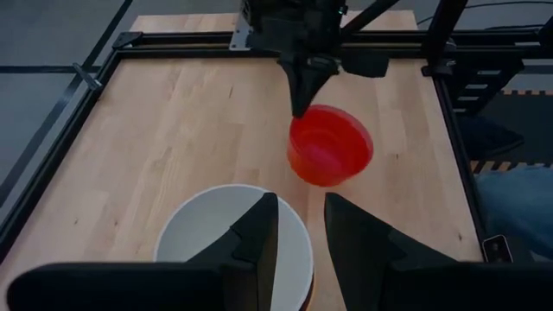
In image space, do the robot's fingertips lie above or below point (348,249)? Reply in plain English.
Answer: In the frame, the robot's fingertips are above point (348,249).
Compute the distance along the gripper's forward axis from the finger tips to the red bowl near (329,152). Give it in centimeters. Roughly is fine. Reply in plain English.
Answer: The red bowl near (329,152) lies ahead of the gripper tips, along the gripper axis, by 29 centimeters.
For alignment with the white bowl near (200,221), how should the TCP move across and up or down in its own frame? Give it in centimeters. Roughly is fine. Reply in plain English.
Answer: To line the gripper up with the white bowl near (200,221) in its own frame, it should move 10 centimeters left and 12 centimeters down.
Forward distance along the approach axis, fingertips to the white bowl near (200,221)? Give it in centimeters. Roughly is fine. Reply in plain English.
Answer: Counting only the direction the gripper points, the white bowl near (200,221) is ahead of the jaw tips by 17 centimeters.
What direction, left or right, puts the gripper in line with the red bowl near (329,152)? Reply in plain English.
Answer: Aligning the TCP with the red bowl near (329,152) requires a shift to the right.
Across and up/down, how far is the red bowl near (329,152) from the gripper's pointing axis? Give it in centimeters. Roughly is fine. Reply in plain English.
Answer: To line the gripper up with the red bowl near (329,152) in its own frame, it should move 6 centimeters right and 8 centimeters down.
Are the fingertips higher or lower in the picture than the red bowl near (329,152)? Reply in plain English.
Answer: In the picture, the fingertips appear lower than the red bowl near (329,152).
